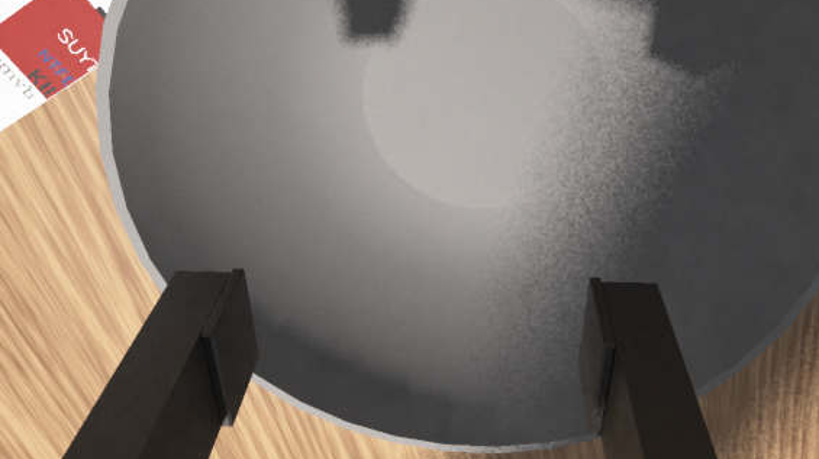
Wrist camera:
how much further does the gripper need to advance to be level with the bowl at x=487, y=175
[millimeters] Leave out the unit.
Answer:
98
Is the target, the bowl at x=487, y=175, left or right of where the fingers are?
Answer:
right
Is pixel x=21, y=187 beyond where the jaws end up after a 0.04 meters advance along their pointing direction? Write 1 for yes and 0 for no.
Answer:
1
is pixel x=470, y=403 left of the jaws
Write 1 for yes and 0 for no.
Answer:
0
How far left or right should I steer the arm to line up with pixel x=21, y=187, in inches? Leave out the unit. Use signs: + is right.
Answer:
-5.8
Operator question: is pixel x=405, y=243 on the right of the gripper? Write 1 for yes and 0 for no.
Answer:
0
